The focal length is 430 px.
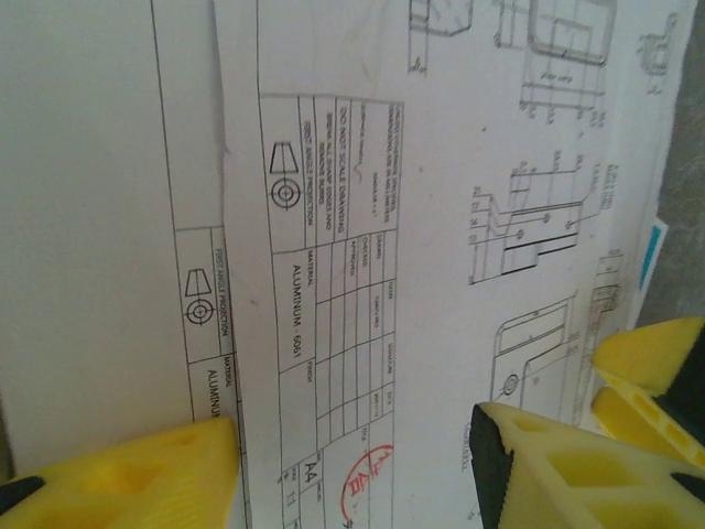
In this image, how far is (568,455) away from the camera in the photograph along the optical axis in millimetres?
69

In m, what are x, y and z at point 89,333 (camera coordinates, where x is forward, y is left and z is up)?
(0.077, 0.046, -0.012)

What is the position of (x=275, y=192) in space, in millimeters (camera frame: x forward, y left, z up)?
(90, 15, 15)

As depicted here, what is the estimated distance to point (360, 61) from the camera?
9.5 cm

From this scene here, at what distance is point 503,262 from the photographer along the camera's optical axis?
0.142 meters

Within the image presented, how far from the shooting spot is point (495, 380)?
0.155 m

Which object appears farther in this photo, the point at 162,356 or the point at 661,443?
the point at 661,443

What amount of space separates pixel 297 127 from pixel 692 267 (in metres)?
0.261

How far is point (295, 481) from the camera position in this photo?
10.8 cm

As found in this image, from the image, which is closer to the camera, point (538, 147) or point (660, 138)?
point (538, 147)

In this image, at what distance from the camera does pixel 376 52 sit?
3.82 inches

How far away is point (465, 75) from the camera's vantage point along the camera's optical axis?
115mm

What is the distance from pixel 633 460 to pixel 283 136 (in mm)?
83

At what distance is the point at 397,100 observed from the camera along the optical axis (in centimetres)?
10.3

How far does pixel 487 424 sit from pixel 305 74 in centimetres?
7.8

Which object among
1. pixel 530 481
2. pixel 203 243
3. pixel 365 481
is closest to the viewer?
pixel 530 481

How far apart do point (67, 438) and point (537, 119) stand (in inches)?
5.79

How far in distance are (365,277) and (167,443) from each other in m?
0.056

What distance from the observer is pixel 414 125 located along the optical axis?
0.354ft

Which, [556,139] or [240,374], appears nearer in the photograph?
[240,374]

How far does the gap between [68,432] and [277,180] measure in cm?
6.1

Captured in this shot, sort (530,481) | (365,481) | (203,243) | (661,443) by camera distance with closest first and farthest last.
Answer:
1. (530,481)
2. (203,243)
3. (365,481)
4. (661,443)

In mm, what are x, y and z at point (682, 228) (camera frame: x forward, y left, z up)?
(226, -176, 19)
